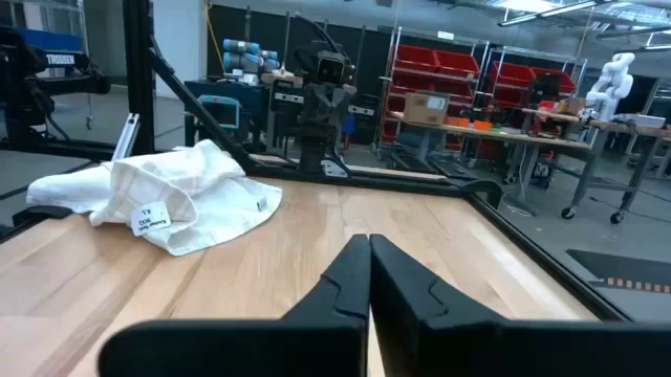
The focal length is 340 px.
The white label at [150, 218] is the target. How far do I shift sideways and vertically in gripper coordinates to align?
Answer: 253 mm left; 131 mm down
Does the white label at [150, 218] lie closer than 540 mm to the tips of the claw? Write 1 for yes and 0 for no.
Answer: 1
